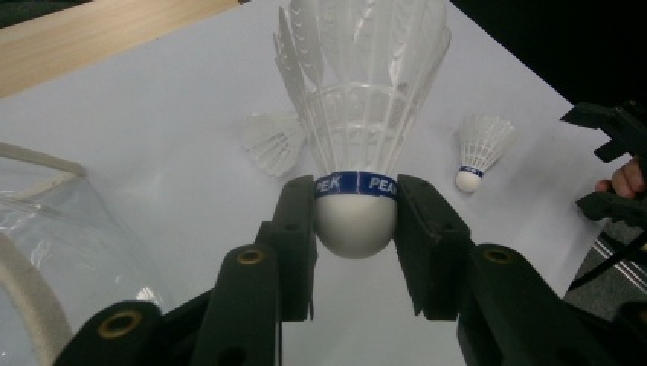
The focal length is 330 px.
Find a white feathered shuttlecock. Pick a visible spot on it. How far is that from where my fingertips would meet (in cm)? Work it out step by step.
Where the fingertips would meet: at (352, 204), depth ≈ 11.4 cm
White feathered shuttlecock: at (272, 131), depth ≈ 34.1 cm
Forward = object depth − fingertip depth = 34.1 − 11.4 = 22.7 cm
Right of the fingertips ≈ -6.3 cm
Down from the fingertips ≈ -6.0 cm
Distance = √(forward² + right² + down²) = √(22.7² + (-6.3)² + (-6.0)²) = 24.3 cm
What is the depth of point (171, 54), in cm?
35.8
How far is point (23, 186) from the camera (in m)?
0.273
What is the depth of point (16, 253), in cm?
7.8
